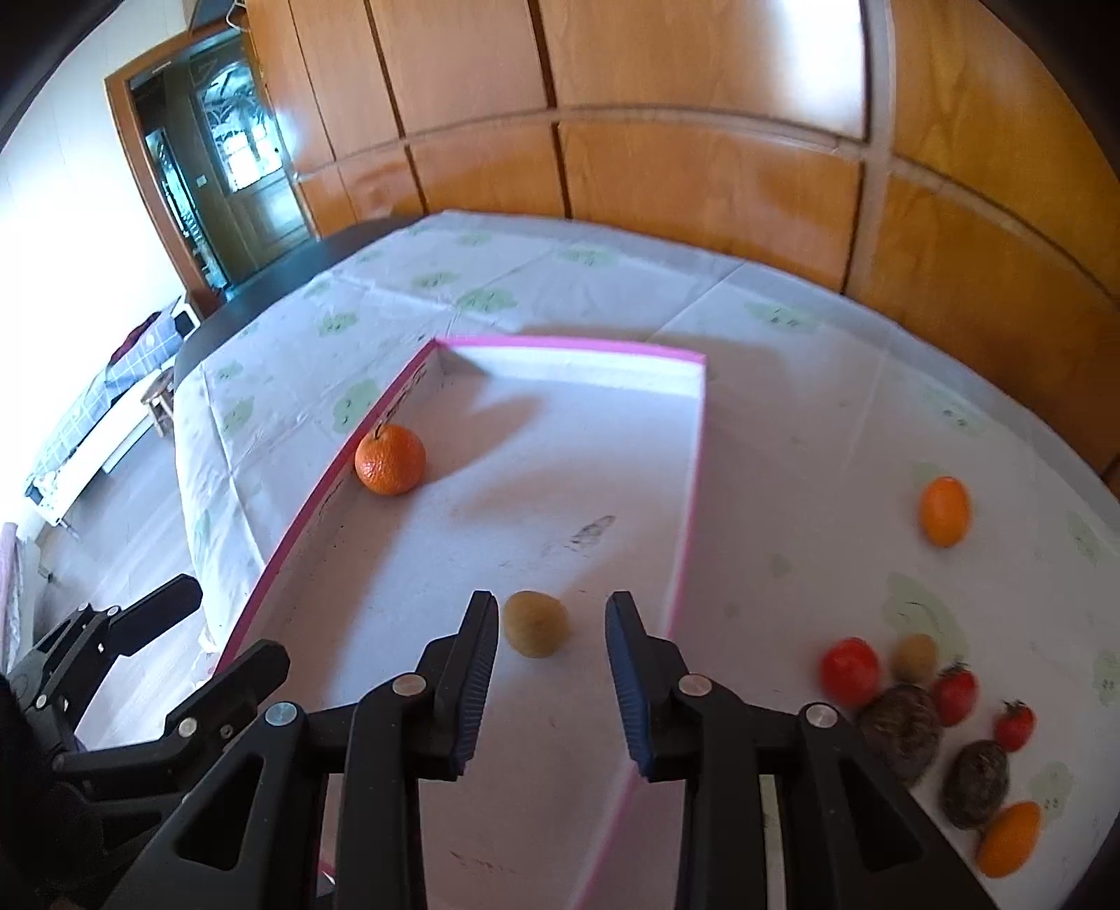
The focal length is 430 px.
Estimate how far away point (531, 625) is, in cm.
16.0
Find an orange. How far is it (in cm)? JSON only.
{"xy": [390, 459], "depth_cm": 21.5}
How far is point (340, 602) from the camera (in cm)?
20.0
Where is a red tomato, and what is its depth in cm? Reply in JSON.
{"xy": [849, 665], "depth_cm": 13.4}
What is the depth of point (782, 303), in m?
0.316
